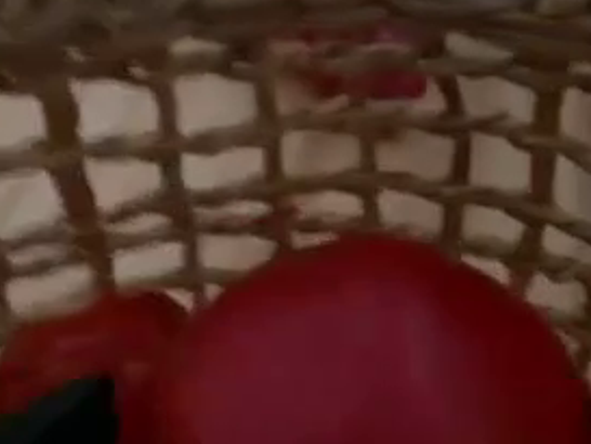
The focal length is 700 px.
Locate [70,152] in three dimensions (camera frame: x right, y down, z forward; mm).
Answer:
(-52, -16, 165)

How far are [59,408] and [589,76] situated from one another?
0.117m

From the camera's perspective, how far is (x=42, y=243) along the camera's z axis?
0.180 metres

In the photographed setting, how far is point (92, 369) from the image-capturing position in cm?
17.2

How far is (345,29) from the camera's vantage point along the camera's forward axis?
14.7 centimetres

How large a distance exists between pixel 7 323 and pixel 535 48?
0.150 metres

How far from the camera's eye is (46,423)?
8.2 cm

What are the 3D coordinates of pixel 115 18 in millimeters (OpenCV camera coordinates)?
(-34, -38, 138)

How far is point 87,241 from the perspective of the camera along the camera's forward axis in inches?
7.34

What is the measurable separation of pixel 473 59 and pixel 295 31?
0.038 meters

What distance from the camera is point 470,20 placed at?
5.59 inches

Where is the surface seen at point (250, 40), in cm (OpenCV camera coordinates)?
(-0.9, -3.7, 14.8)

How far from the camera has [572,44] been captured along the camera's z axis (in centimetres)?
13.8

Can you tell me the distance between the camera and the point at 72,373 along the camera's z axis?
17.2 centimetres

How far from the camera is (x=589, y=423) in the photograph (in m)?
0.088
